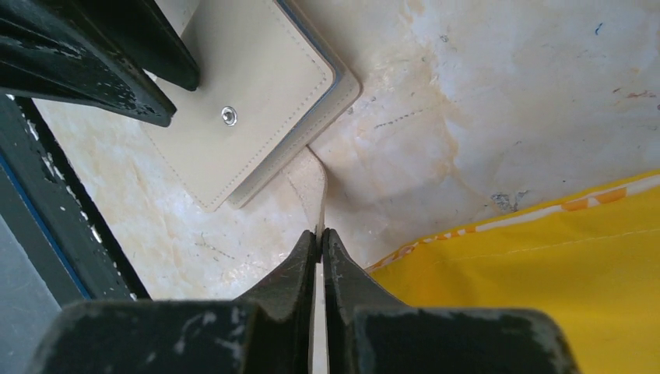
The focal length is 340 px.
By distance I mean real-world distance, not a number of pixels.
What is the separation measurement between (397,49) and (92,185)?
24.4 cm

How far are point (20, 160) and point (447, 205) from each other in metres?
0.338

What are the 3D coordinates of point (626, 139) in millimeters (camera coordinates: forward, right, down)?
(114, 101, -17)

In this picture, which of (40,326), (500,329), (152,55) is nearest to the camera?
(500,329)

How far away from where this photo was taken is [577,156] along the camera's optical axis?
0.121 m

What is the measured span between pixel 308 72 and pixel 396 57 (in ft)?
0.120

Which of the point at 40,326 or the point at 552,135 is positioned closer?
the point at 552,135

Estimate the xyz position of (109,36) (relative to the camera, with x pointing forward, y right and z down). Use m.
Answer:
(0.112, -0.075, -0.052)

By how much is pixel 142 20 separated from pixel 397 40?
100mm

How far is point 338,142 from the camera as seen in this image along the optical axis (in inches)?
6.22

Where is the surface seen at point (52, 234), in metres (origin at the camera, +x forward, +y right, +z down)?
(0.296, -0.247, 0.040)

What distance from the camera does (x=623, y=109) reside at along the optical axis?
0.112 m

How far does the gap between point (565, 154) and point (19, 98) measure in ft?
1.167

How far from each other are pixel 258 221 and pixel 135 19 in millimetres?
112

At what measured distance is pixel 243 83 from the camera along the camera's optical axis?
144mm

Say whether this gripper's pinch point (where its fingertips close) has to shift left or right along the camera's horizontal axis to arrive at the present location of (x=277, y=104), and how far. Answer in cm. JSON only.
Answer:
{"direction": "left", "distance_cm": 1.8}

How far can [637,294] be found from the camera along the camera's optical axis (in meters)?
0.120

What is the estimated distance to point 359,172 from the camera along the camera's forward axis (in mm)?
159

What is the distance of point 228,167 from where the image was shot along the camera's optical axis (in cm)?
16.3

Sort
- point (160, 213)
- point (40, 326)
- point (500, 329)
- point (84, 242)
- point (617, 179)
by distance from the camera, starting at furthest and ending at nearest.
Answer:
point (40, 326)
point (84, 242)
point (160, 213)
point (617, 179)
point (500, 329)

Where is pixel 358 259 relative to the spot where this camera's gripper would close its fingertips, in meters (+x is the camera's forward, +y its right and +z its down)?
(0.026, 0.019, 0.016)

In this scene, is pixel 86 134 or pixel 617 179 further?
pixel 86 134

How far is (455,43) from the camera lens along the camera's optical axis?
126 millimetres

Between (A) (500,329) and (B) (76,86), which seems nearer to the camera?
(A) (500,329)

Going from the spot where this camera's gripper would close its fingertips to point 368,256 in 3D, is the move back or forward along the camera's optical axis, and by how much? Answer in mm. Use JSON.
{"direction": "forward", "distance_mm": 23}

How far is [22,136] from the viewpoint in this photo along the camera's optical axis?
267 millimetres

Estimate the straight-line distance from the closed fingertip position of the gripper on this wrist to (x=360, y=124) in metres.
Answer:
0.053
